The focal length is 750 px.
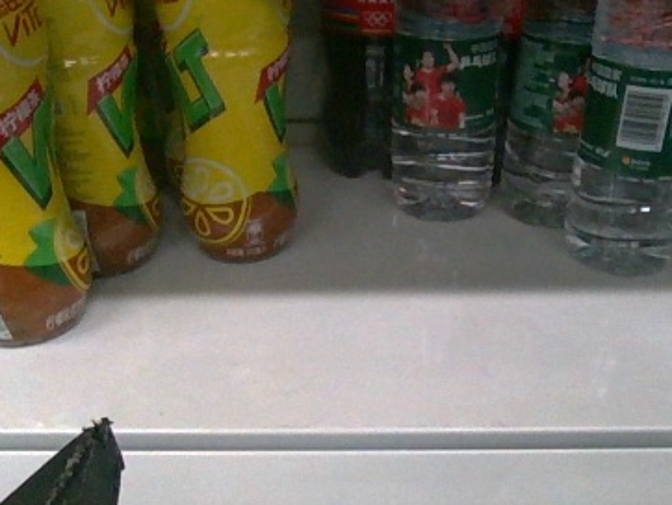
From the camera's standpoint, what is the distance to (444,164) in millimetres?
464

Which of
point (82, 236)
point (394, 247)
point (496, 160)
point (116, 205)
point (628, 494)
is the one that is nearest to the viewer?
point (628, 494)

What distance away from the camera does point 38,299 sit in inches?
13.79

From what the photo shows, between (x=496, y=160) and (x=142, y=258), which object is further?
(x=496, y=160)

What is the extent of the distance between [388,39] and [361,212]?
11.3cm

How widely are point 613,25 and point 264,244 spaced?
0.710 feet

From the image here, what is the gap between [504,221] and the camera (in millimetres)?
481

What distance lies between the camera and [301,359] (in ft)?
1.162

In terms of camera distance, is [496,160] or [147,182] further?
[496,160]

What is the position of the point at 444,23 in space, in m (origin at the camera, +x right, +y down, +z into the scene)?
(0.061, -0.128, 0.423)

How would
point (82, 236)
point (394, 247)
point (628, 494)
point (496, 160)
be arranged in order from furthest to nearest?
point (496, 160)
point (394, 247)
point (82, 236)
point (628, 494)

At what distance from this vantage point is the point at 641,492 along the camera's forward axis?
0.307 m

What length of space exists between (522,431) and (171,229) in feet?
0.862

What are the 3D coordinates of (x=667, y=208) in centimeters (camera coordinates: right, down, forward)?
(17.7, -2.3, 39.4)

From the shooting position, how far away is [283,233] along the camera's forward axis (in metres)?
0.435

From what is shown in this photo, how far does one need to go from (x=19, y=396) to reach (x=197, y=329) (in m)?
0.088

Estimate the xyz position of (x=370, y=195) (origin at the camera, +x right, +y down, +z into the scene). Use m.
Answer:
(0.024, -0.039, 0.519)

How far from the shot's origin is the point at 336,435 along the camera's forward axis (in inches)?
12.21

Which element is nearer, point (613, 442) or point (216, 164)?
point (613, 442)

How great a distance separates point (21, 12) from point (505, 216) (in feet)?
1.008

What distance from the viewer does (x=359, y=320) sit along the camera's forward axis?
0.383 metres

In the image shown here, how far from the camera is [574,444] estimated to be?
310mm

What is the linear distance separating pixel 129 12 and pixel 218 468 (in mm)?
227
